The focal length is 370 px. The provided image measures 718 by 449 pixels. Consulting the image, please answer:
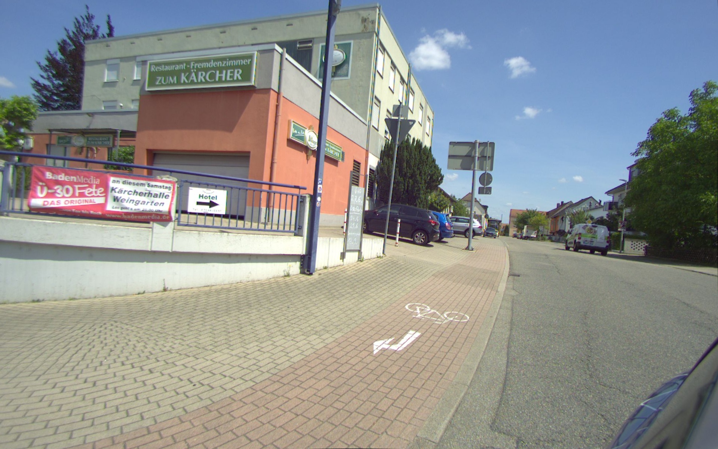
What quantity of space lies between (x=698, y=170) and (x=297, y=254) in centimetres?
2872

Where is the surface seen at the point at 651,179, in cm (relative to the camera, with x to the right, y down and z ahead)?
(1744, -231, 2177)

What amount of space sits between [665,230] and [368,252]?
27745mm

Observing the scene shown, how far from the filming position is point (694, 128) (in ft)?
67.7

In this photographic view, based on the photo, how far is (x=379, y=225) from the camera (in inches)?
609

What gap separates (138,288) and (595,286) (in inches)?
389

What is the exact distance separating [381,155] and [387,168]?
197 centimetres

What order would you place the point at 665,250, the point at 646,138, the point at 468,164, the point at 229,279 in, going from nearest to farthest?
the point at 229,279
the point at 468,164
the point at 646,138
the point at 665,250

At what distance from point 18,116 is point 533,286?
27.6 metres

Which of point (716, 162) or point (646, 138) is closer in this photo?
point (716, 162)

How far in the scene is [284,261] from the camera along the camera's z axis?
23.6 feet

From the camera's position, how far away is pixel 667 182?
71.3 feet

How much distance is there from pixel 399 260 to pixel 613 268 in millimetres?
8866

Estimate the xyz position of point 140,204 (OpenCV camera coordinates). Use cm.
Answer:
(-336, -23, 584)

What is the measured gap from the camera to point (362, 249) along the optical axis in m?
8.82

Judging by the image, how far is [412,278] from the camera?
767cm

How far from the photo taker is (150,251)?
19.8ft

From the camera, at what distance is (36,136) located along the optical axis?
2405cm

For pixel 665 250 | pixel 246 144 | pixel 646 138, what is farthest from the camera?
pixel 665 250

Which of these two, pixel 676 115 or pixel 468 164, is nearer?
pixel 468 164

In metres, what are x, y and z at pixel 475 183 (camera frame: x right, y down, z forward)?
(5.38, -1.59, 16.53)

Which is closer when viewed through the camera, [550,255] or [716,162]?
[550,255]

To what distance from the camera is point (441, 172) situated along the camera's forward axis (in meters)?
20.5
